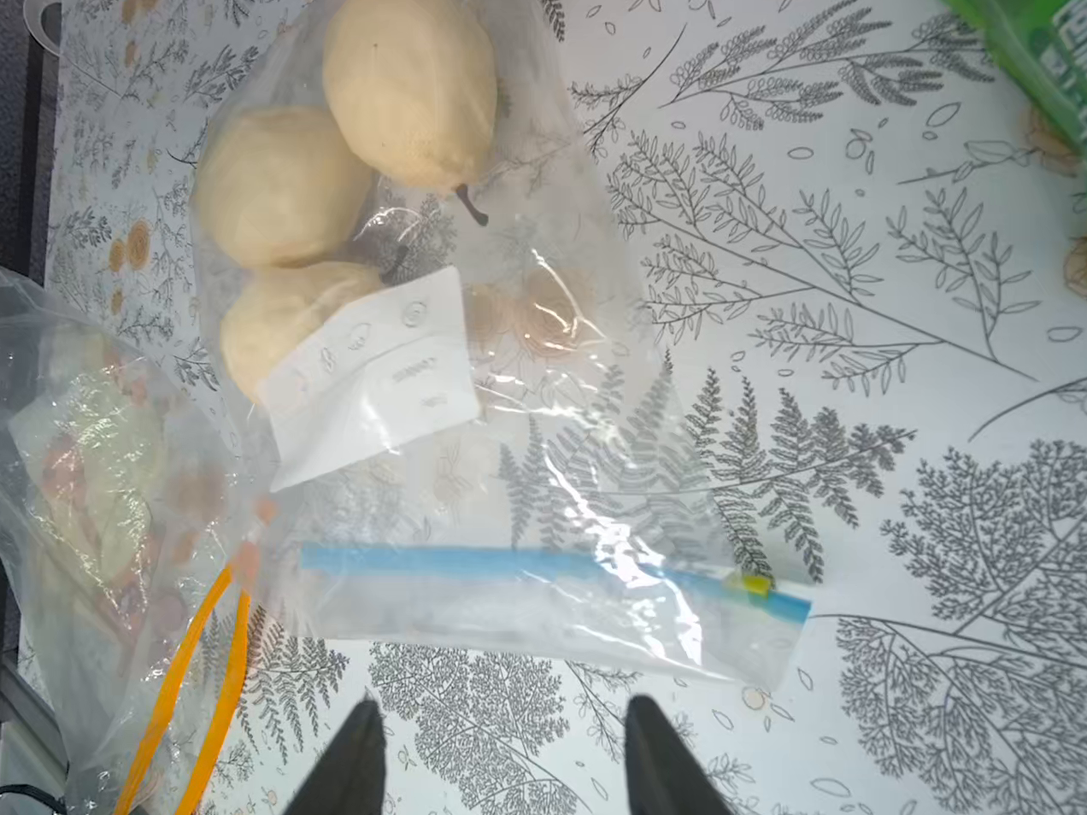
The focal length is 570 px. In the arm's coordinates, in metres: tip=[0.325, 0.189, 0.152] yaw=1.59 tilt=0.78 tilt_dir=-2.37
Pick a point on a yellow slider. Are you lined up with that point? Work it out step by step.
Yellow slider: pixel (754, 587)
Where the gripper would land if lowered straight down: (714, 577)
Error right in the picture ≈ 0.013 m
Error up in the picture ≈ -0.001 m
Picture right, in the arm's axes = (cos(yaw), sin(yaw)) = (cos(1.59), sin(1.59)) = (-0.019, 1.000)
Picture up, in the arm's axes = (-sin(yaw), cos(yaw)) = (-1.000, -0.019)
Move = error right * picture right + error up * picture up = 0.013 * (-0.019, 1.000) + (-0.001) * (-1.000, -0.019) = (0.001, 0.013) m
Goal = tip + move = (0.325, 0.189) + (0.001, 0.013) = (0.326, 0.202) m
Distance to move = sqrt(0.001^2 + 0.013^2) = 0.013 m
Lined up (within 0.02 m)? 0.013 < 0.02, so yes
